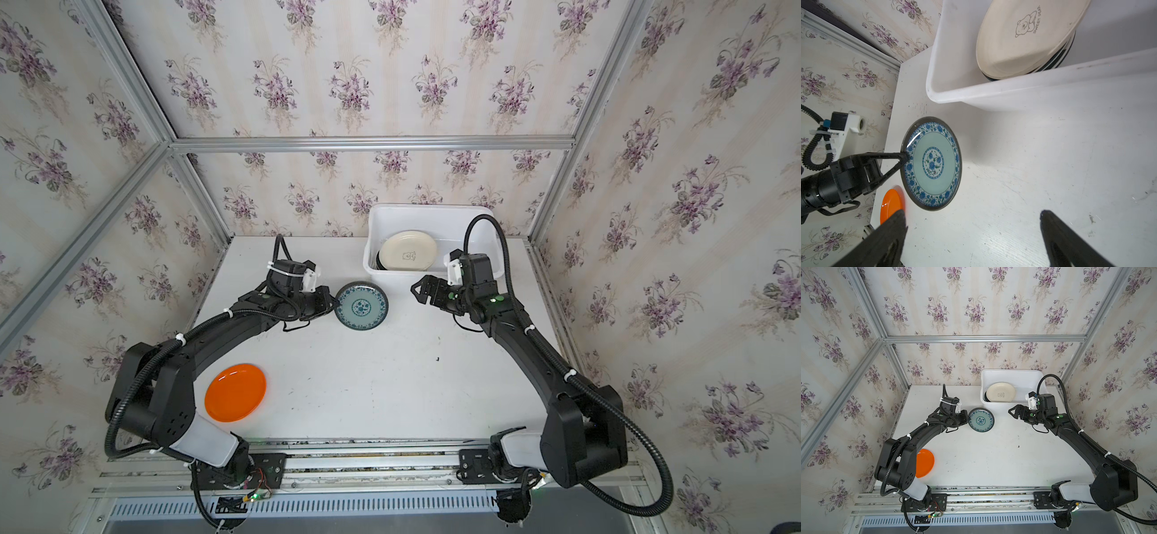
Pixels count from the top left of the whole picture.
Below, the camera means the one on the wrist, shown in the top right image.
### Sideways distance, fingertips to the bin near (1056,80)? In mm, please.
right: 74 mm

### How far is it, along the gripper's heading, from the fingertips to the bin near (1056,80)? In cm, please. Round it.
7 cm

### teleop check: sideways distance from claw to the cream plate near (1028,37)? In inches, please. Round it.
right: 4 in

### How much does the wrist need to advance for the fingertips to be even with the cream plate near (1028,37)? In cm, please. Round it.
22 cm

